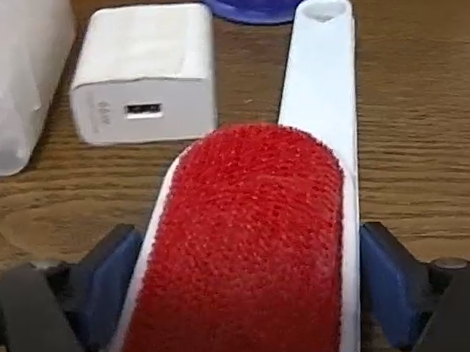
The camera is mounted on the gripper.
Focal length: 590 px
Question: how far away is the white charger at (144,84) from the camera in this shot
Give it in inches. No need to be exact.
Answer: Approximately 8 inches.

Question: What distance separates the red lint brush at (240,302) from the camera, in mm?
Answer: Approximately 111 millimetres.

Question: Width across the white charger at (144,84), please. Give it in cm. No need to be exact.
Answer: Approximately 5 centimetres.

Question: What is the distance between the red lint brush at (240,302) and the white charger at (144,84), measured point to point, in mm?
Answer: Approximately 105 millimetres.

